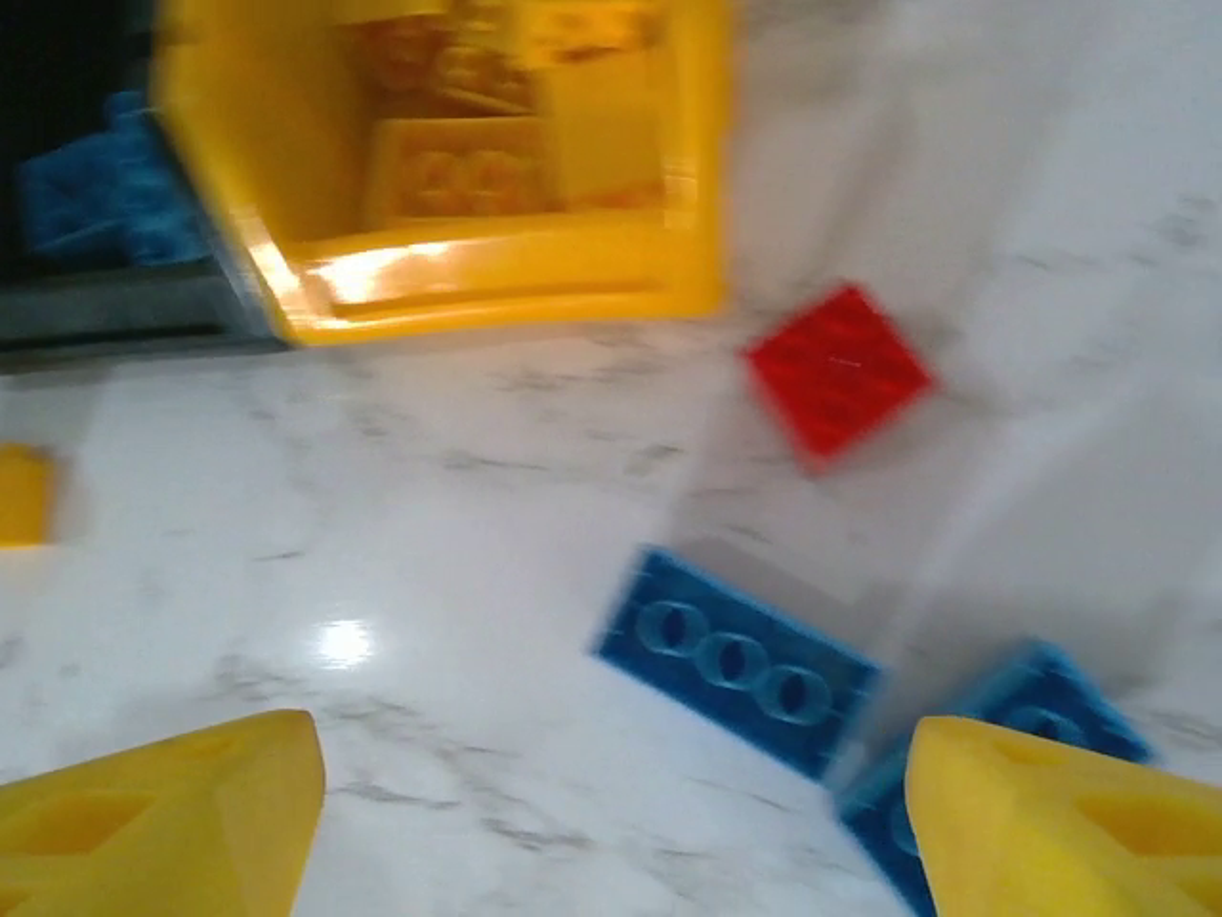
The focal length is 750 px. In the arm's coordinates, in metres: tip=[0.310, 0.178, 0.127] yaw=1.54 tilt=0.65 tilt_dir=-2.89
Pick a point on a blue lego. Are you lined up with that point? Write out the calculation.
Blue lego: pixel (766, 677)
Where the gripper would land if lowered straight down: (695, 683)
Offset right in the image ~ 0.017 m
Offset up in the image ~ 0.002 m
Image right, in the arm's axes = (cos(yaw), sin(yaw)) = (cos(1.54), sin(1.54)) = (0.031, 1.000)
Image up, in the arm's axes = (-sin(yaw), cos(yaw)) = (-1.000, 0.031)
Move = offset right * image right + offset up * image up = 0.017 * (0.031, 1.000) + 0.002 * (-1.000, 0.031) = (-0.001, 0.017) m
New position = tip + move = (0.310, 0.178) + (-0.001, 0.017) = (0.309, 0.195) m
Length of the move = sqrt((-0.001)**2 + 0.017**2) = 0.017 m
Lined up (within 0.02 m)? 0.017 < 0.02, so yes
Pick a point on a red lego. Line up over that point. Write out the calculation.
Red lego: pixel (837, 371)
Where the gripper would land if lowered straight down: (695, 683)
Offset right in the image ~ 0.035 m
Offset up in the image ~ 0.070 m
Image right, in the arm's axes = (cos(yaw), sin(yaw)) = (cos(1.54), sin(1.54)) = (0.031, 1.000)
Image up, in the arm's axes = (-sin(yaw), cos(yaw)) = (-1.000, 0.031)
Move = offset right * image right + offset up * image up = 0.035 * (0.031, 1.000) + 0.070 * (-1.000, 0.031) = (-0.069, 0.037) m
New position = tip + move = (0.310, 0.178) + (-0.069, 0.037) = (0.241, 0.215) m
Length of the move = sqrt((-0.069)**2 + 0.037**2) = 0.078 m
Already lined up (within 0.02 m)? 0.078 >= 0.02, so no
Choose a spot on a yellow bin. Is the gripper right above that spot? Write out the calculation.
Yellow bin: pixel (413, 163)
Where the gripper would land if lowered straight down: (695, 683)
Offset right in the image ~ -0.076 m
Offset up in the image ~ 0.143 m
Image right, in the arm's axes = (cos(yaw), sin(yaw)) = (cos(1.54), sin(1.54)) = (0.031, 1.000)
Image up, in the arm's axes = (-sin(yaw), cos(yaw)) = (-1.000, 0.031)
Move = offset right * image right + offset up * image up = -0.076 * (0.031, 1.000) + 0.143 * (-1.000, 0.031) = (-0.145, -0.072) m
New position = tip + move = (0.310, 0.178) + (-0.145, -0.072) = (0.165, 0.106) m
Length of the move = sqrt((-0.145)**2 + (-0.072)**2) = 0.162 m
Lined up (within 0.02 m)? 0.162 >= 0.02, so no
